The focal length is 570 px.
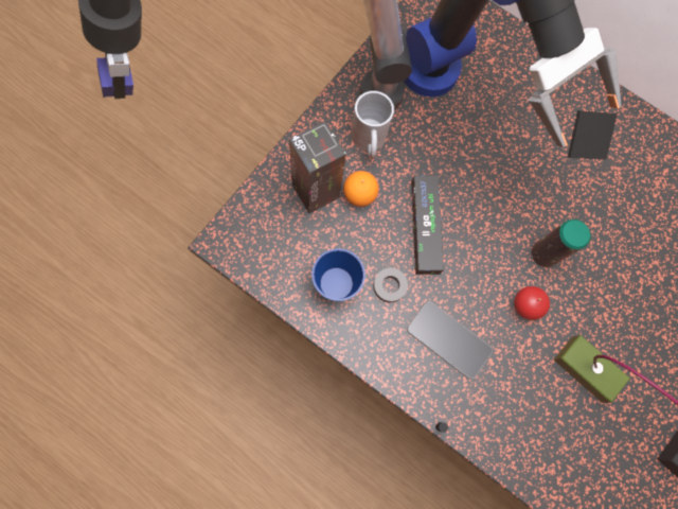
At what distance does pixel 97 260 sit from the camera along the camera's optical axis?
178.6 cm

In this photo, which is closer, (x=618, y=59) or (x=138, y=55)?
(x=618, y=59)

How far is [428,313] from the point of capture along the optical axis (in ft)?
3.37

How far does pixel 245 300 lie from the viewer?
5.834 ft

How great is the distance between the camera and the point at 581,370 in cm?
98.5

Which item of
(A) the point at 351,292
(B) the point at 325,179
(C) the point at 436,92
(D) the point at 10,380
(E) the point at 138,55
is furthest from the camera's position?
(E) the point at 138,55

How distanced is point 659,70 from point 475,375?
0.68 metres

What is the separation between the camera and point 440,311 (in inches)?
40.50

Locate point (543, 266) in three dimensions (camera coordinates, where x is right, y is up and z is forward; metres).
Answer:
(0.379, -0.023, 1.061)

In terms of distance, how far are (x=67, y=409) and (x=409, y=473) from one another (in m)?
1.01

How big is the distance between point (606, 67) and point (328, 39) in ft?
4.65

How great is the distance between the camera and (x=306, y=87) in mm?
1980

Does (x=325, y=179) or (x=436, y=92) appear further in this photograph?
(x=436, y=92)

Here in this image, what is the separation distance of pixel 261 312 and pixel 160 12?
1.13 metres

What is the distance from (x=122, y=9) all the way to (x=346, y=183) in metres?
0.45

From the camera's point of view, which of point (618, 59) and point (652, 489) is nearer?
point (652, 489)

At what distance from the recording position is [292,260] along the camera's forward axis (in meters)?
1.05

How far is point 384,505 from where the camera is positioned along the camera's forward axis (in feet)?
5.41

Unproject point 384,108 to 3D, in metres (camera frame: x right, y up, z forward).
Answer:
(0.084, 0.270, 1.066)

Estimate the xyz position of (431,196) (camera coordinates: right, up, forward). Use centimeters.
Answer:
(17.1, 10.6, 105.7)

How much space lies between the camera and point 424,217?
3.429 ft

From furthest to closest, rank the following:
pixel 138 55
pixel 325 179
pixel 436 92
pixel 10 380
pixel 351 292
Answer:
1. pixel 138 55
2. pixel 10 380
3. pixel 436 92
4. pixel 351 292
5. pixel 325 179

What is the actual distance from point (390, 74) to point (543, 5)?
353 mm
